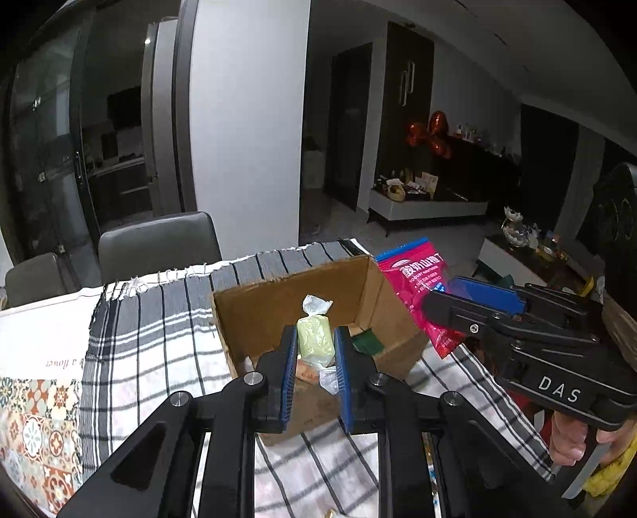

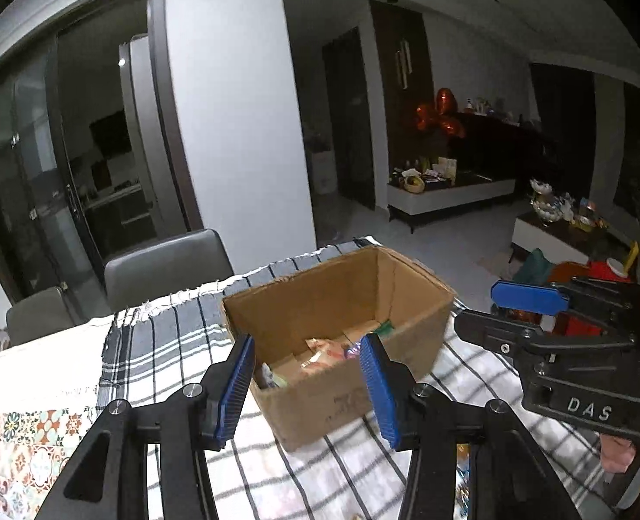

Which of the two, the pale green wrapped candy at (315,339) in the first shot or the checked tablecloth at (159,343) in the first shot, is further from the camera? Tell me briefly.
The checked tablecloth is further.
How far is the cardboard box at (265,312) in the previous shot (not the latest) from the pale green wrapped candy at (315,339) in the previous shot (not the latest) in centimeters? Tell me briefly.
About 21.1 cm apart.
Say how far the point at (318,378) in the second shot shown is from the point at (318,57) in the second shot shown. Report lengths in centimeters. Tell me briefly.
About 380.5 cm.
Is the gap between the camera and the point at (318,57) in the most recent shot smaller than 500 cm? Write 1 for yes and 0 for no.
1
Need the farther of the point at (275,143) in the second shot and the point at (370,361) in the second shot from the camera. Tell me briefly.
The point at (275,143) in the second shot lies farther out.
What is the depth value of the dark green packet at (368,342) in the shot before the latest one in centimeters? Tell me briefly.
About 38.2 cm.
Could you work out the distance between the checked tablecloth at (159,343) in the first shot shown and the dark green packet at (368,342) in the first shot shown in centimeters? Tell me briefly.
It's about 37.4 cm.
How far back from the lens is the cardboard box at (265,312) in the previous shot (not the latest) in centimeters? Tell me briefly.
Roughly 31.6 cm.
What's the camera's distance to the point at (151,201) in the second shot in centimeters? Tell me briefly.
Around 133.5 cm.
